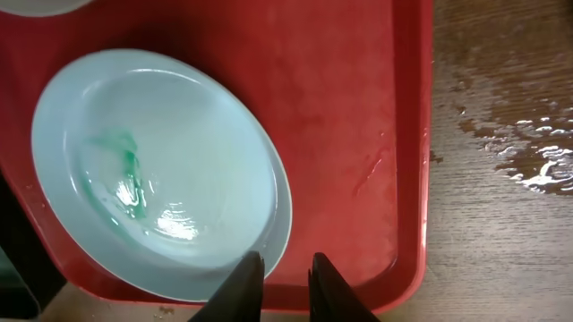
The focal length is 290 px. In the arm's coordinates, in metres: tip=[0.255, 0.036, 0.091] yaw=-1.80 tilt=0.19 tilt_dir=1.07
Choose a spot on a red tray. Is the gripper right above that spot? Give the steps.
Red tray: pixel (359, 134)
Where the gripper would land: (313, 158)
Offset right in the image ≈ 0.028 m
Offset up in the image ≈ 0.017 m
Image right, in the arm's axes = (cos(yaw), sin(yaw)) = (cos(-1.80), sin(-1.80)) = (-0.227, -0.974)
Image up, in the arm's axes = (-sin(yaw), cos(yaw)) = (0.974, -0.227)
Move = offset right * image right + offset up * image up = 0.028 * (-0.227, -0.974) + 0.017 * (0.974, -0.227) = (0.010, -0.031) m
Target = tip + move = (0.255, 0.036) + (0.010, -0.031) = (0.265, 0.005) m
Length of the move = sqrt(0.010^2 + (-0.031)^2) = 0.033 m
Lined up (within 0.02 m)? 0.033 >= 0.02, so no
